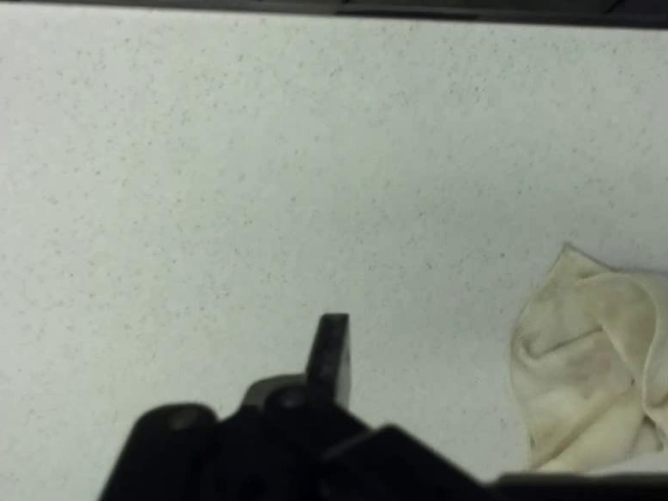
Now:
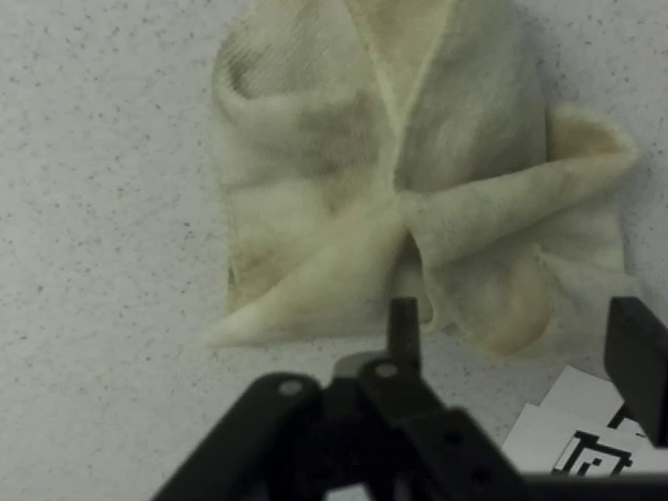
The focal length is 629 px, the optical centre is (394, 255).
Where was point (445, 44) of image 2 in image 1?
[658, 339]
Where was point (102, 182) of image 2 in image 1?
[454, 409]
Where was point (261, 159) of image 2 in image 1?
[543, 382]
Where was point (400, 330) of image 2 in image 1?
on the gripper
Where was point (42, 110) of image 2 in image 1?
[420, 381]
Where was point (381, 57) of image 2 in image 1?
[610, 328]
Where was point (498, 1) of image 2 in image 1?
out of view
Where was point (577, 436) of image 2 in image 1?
out of view
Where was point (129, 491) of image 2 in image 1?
out of view
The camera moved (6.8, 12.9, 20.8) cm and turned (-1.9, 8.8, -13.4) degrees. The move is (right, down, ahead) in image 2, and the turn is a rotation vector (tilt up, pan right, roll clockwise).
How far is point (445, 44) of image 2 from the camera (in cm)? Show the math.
Match in image 1: (658, 339)
Lens distortion: small
With the camera's turn undone = (658, 339) rotated by (1.9, -8.8, 13.4) degrees = (528, 359)
Parallax in y = 359 - 44 = 315 px
Pixels from centre = 359 - 255 = 104 px
Depth = (focal length * move down - pixels from centre * move ahead) / parallax = (629 * 12.9 - 104 * 20.8) / 315 = (8114.1 - 2163.2) / 315 = 5950.9 / 315 = 18.9 cm
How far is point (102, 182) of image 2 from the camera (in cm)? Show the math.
Match in image 1: (454, 409)
Lens distortion: small
With the camera's turn undone = (454, 409) rotated by (1.9, -8.8, 13.4) degrees = (323, 386)
Parallax in x = 323 - 102 = 221 px
Pixels from centre = 323 - 394 = -71 px
Depth = (focal length * move right - pixels from centre * move ahead) / parallax = (629 * 6.8 - (-71) * 20.8) / 221 = (4277.2 - (-1476.8)) / 221 = 5754 / 221 = 26.0 cm
